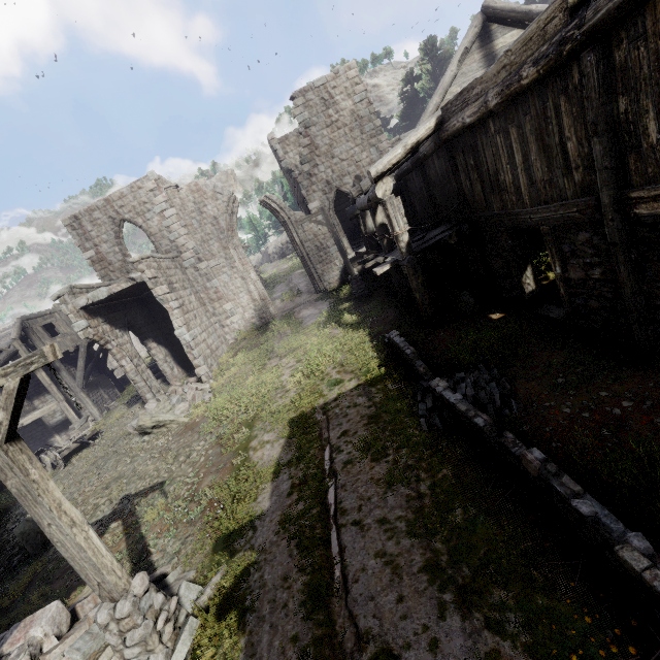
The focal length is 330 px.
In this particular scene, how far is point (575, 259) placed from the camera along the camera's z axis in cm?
639

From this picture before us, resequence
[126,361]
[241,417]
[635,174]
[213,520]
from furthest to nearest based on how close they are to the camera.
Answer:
1. [126,361]
2. [241,417]
3. [213,520]
4. [635,174]

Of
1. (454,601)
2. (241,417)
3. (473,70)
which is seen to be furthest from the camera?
(473,70)

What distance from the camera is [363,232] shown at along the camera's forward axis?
16.2 meters

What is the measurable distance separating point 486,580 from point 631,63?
21.8 feet

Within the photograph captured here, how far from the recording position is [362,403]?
827cm

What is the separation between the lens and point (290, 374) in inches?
477

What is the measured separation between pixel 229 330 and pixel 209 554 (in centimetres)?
1564

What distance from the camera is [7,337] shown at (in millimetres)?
20078

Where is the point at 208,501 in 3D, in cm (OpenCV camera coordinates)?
(-286, 405, 779)

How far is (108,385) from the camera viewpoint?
2719 centimetres

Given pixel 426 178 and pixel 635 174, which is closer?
pixel 635 174

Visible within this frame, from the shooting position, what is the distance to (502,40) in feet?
41.4

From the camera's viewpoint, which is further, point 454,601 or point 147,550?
point 147,550

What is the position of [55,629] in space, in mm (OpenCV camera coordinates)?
(-4519, 4926, 5426)

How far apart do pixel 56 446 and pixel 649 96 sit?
22675 mm

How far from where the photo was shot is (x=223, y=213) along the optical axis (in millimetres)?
19844

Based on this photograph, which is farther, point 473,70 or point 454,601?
point 473,70

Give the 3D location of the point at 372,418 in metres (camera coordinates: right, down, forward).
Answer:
(0.98, 2.02, 7.55)

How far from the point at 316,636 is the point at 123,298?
18.4m

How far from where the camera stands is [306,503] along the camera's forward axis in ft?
20.0

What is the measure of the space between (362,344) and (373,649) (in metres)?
8.12

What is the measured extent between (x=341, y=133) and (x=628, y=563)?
71.3 ft
